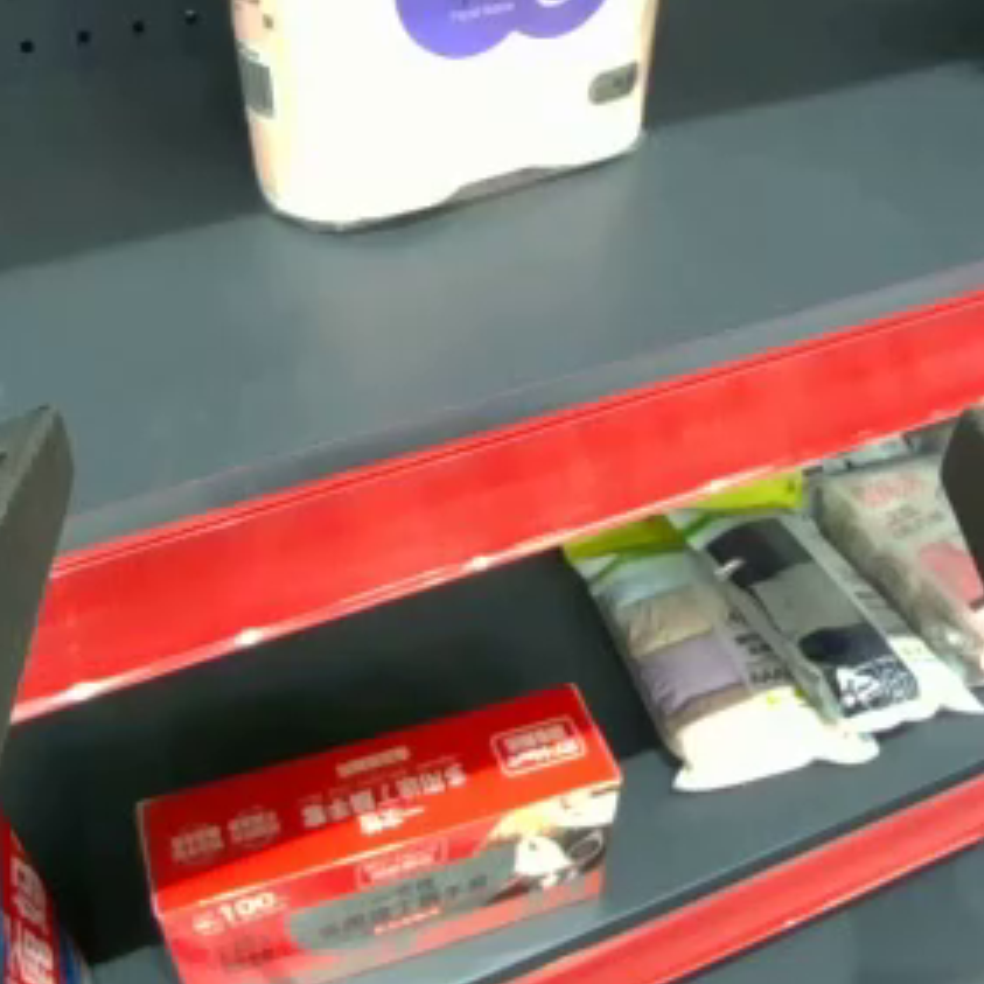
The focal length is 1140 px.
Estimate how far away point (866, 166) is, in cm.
44.8
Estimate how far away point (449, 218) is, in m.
0.424
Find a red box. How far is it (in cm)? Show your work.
Position in the image: (341, 859)
Edge pixels: (160, 915), (618, 784)
Size in pixels = √((618 − 160)² + (915 − 784)²) = 476 px
Actual size ≈ 23.8 cm
Depth = focal length × actual size / size in pixels = 1140 × 23.8 / 476 = 57.0 cm
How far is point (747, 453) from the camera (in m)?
0.370
